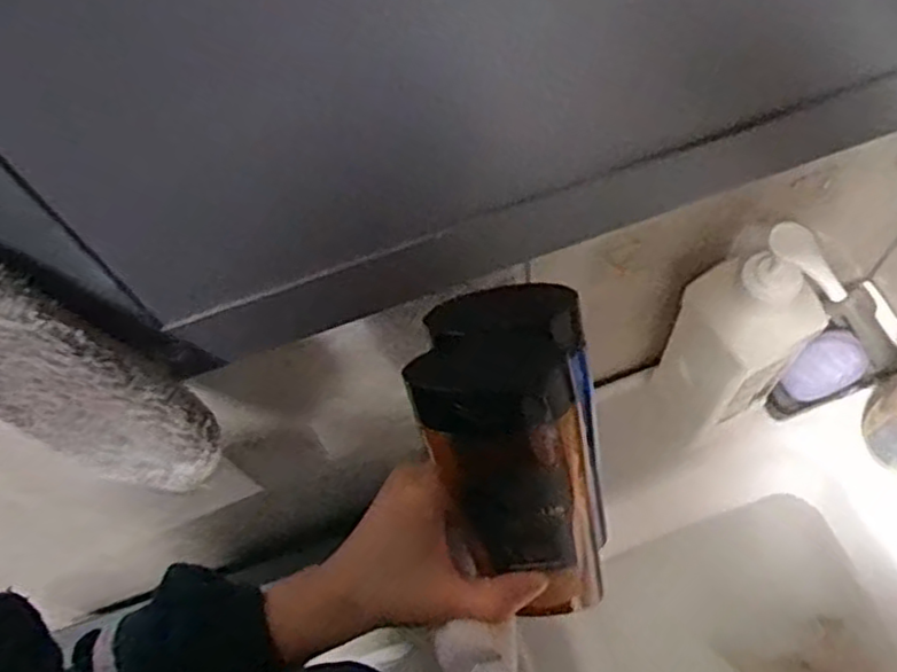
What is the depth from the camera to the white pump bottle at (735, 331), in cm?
63.8
